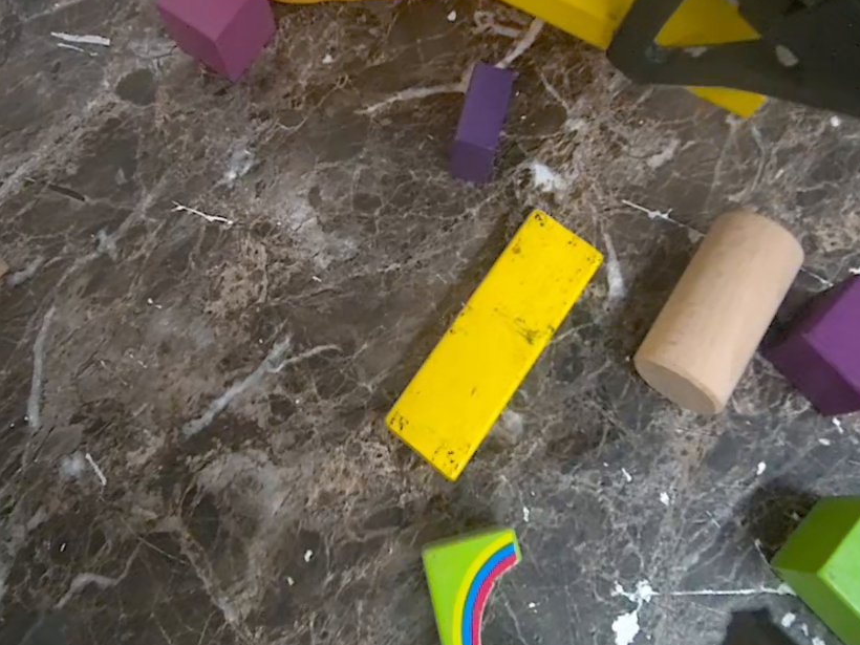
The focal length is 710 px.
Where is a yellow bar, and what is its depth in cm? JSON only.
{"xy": [453, 400], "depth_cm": 23.5}
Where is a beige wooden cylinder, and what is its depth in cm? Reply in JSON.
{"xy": [699, 347], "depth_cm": 22.2}
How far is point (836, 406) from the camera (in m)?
0.233
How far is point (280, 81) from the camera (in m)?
0.290
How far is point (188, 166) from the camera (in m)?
0.280
